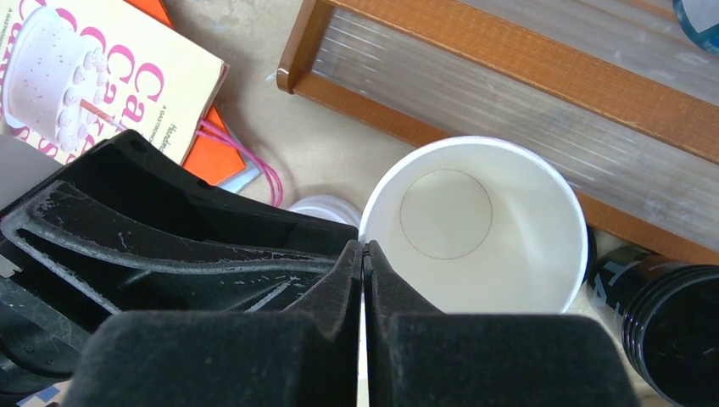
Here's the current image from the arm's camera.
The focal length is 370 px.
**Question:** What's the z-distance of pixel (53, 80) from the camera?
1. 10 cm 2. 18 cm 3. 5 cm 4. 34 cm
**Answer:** 4.

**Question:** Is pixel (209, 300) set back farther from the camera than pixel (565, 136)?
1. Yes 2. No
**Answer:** 2.

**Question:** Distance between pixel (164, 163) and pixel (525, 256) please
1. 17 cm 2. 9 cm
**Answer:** 1.

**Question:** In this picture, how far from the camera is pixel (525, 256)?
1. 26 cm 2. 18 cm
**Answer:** 2.

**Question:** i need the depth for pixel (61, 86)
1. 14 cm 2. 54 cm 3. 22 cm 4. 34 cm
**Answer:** 4.

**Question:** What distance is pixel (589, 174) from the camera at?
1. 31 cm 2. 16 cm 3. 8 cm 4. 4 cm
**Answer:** 1.

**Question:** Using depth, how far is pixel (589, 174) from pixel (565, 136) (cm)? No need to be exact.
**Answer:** 4 cm

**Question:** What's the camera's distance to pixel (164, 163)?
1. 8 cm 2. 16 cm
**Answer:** 2.

